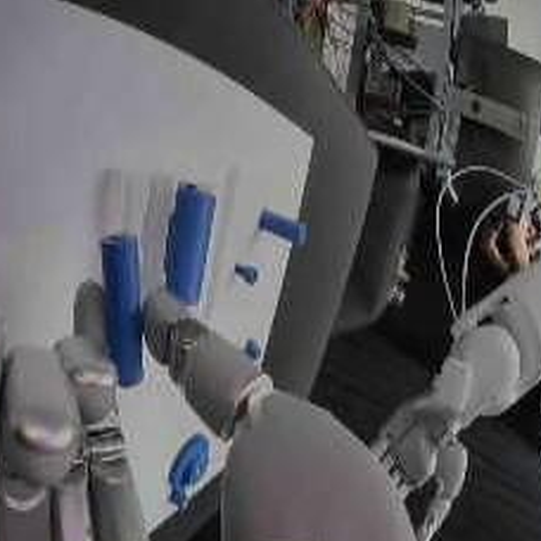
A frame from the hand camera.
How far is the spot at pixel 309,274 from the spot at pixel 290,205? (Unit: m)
Estimated: 0.161 m.
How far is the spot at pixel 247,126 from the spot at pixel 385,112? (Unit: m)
Estimated: 1.244 m.
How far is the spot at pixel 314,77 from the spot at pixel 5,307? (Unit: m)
Estimated: 0.352 m.
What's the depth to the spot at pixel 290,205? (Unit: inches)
It's 14.7 in away.
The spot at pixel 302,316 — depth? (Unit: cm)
Somewhere near 55.0 cm.
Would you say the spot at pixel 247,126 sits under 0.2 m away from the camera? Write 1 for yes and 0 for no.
0
